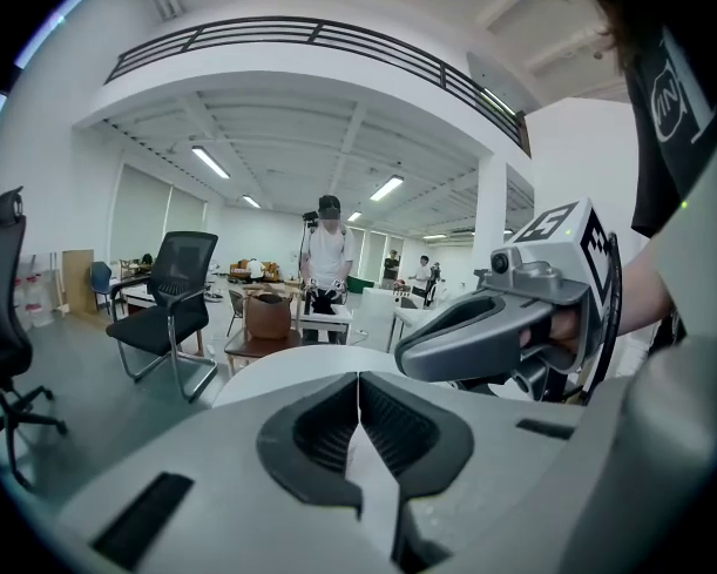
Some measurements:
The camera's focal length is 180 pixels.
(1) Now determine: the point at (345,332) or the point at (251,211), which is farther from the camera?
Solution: The more distant is the point at (251,211).
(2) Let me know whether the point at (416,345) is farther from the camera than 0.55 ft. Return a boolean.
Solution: False
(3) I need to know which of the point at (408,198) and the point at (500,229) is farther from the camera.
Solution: The point at (408,198) is more distant.
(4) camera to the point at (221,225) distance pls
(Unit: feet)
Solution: 14.6 ft or so.
